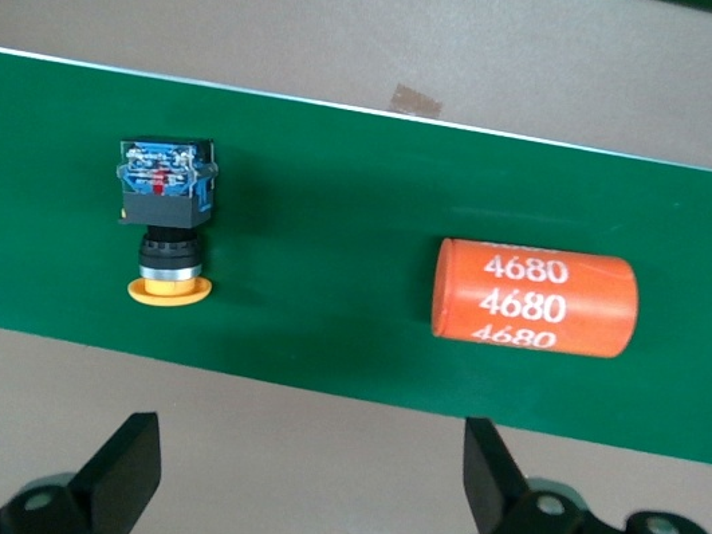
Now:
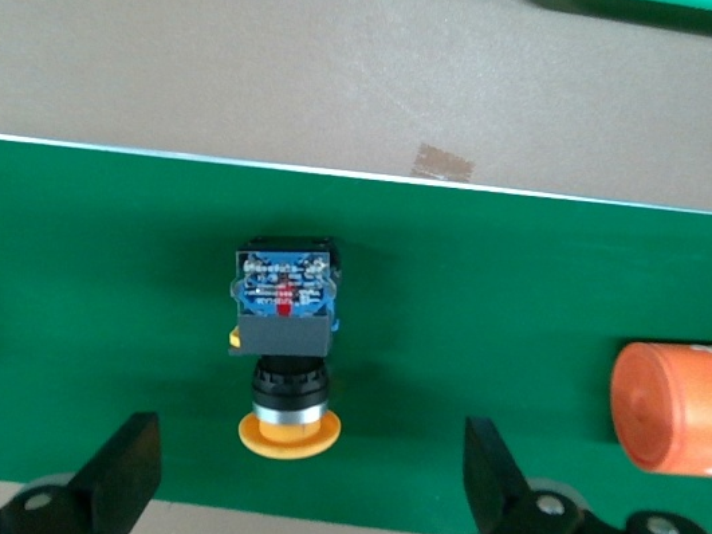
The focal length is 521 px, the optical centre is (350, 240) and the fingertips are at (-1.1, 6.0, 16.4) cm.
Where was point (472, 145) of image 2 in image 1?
[442, 88]
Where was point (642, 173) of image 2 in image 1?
[591, 122]
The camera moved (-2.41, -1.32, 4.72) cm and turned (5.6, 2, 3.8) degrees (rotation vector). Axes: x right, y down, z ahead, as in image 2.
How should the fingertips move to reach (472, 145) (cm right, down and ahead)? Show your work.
Match in image 1: (442, 88)
Lens distortion: small
Corrected for the turn = (442, 88) rotated by (-5.6, -2, -3.8) degrees = (413, 138)
Parallax in x = 413 - 472 = -59 px
Pixels from centre = 413 - 350 = 63 px
Depth = (focal length * move right - pixels from centre * move ahead) / parallax = (521 * (-2.41) - 63 * 4.72) / (-59) = (-1255.61 - 297.36) / (-59) = -1552.97 / (-59) = 26.3 cm
Right of the camera = (x - centre x) * depth / focal length = (472 - 350) * 26.3 / 521 = 6.2 cm
Down from the camera = (y - centre y) * depth / focal length = (145 - 240) * 26.3 / 521 = -4.8 cm
Offset = (right, down, depth) - fingertips = (6.2, -4.8, 26.3) - (-1.1, 6.0, 16.4) = (7.3, -10.8, 9.9) cm
Between the fingers? no
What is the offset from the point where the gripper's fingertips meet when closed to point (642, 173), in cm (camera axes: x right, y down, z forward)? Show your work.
Match in image 1: (591, 122)
Lens distortion: small
Corrected for the turn = (591, 122) rotated by (-5.6, -2, -3.8) degrees = (559, 161)
Parallax in x = 559 - 642 = -83 px
Pixels from centre = 559 - 350 = 209 px
Depth = (focal length * move right - pixels from centre * move ahead) / parallax = (521 * (-2.41) - 209 * 4.72) / (-83) = (-1255.61 - 986.48) / (-83) = -2242.09 / (-83) = 27.0 cm
Right of the camera ~ 15.3 cm
Down from the camera ~ -3.5 cm
Offset = (right, down, depth) - fingertips = (15.3, -3.5, 27.0) - (-1.1, 6.0, 16.4) = (16.4, -9.5, 10.6) cm
Between the fingers? no
